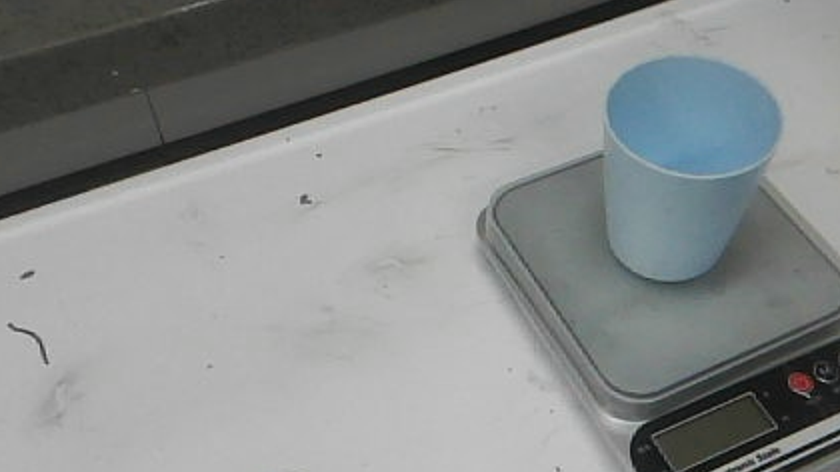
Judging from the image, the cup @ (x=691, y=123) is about 10 centimetres long.
